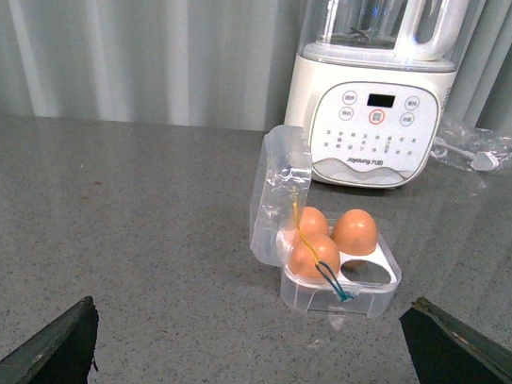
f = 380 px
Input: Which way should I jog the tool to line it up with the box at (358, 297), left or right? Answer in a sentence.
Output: Aligning the TCP with the box at (358, 297) requires a shift to the right.
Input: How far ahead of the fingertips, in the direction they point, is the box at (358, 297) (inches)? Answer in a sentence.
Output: Depth-wise, along the approach, the box at (358, 297) lies in front of the fingers by 6.5 in.
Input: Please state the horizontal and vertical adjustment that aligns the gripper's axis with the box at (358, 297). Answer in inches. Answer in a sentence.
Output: In the gripper's frame, pointing the fingers straight at the box at (358, 297) calls for a shift of 4.3 in to the right and 5.3 in down.
